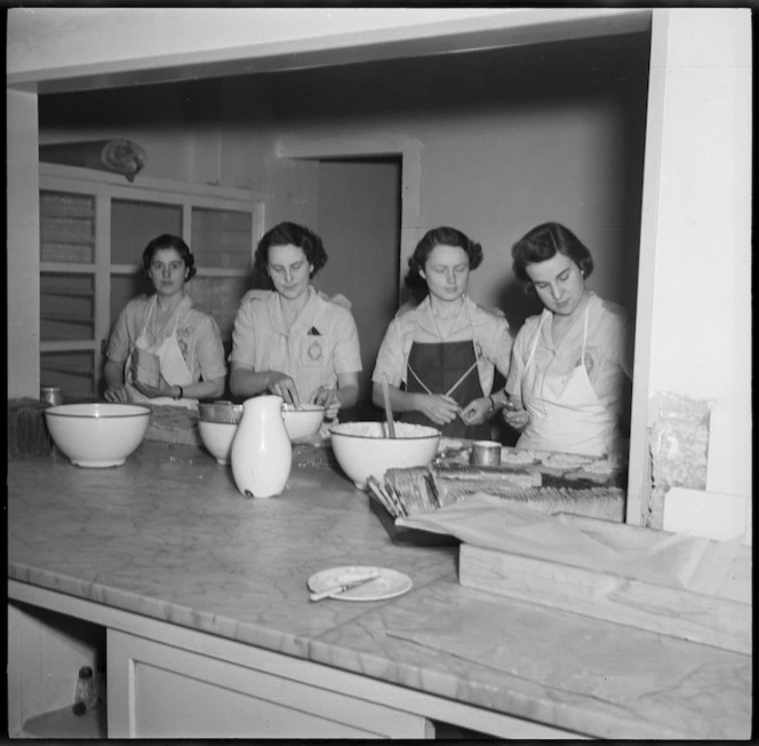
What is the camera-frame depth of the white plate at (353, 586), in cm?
137.3
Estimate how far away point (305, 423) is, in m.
2.395
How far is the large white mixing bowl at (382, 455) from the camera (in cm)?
196.0
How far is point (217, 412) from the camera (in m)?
2.287
